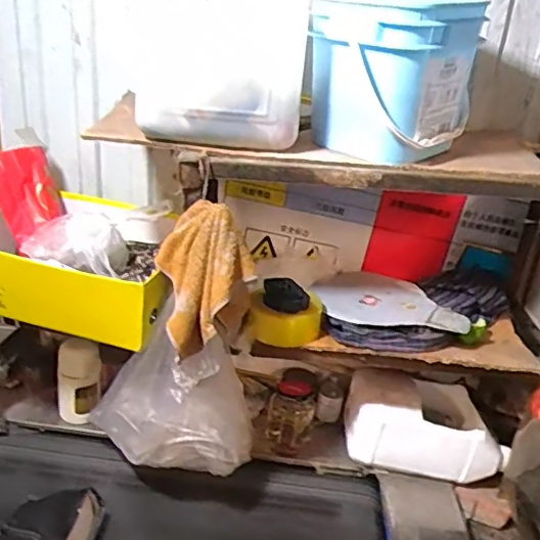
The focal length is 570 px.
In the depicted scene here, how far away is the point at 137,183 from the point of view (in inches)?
44.61

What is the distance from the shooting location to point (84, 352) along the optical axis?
1.021 meters

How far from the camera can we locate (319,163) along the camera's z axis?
31.90 inches

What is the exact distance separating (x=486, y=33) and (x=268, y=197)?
18.44 inches

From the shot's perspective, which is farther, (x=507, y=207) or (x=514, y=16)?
(x=507, y=207)

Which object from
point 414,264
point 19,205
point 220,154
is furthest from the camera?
point 414,264

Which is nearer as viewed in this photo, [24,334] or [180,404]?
[180,404]

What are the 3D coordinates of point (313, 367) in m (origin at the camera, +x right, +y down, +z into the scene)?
(0.093, 0.208, 1.216)

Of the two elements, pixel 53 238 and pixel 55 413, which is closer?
pixel 53 238

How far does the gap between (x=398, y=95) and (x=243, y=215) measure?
1.352 ft

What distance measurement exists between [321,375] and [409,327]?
33.2 cm

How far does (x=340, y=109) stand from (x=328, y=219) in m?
0.324

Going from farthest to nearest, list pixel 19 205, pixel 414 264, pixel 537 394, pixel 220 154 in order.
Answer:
pixel 414 264 > pixel 19 205 > pixel 537 394 > pixel 220 154

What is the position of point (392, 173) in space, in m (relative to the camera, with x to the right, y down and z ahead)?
(0.169, -0.134, 0.791)

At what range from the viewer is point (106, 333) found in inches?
33.92

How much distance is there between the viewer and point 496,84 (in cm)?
99.6

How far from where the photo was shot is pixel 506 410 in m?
1.156

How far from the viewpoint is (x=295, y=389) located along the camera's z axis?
3.396 feet

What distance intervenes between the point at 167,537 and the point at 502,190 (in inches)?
29.02

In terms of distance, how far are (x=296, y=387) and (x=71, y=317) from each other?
419mm

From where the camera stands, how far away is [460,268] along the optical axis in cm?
107.4

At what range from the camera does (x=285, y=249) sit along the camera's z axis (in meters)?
1.105

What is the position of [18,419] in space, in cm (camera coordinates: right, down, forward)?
(-46.0, 27.5, 104.6)
